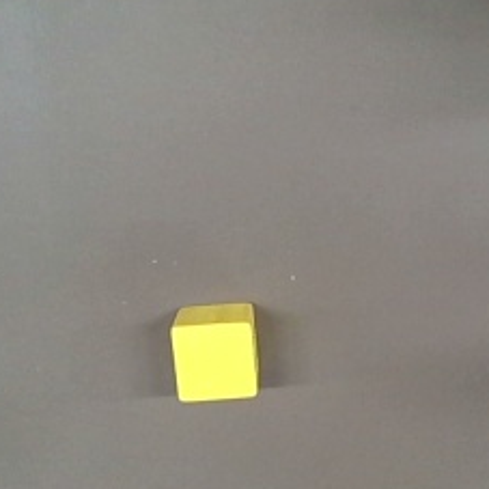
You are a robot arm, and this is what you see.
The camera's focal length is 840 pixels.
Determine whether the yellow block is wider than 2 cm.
yes
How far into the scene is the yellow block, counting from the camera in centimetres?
about 50.5 cm
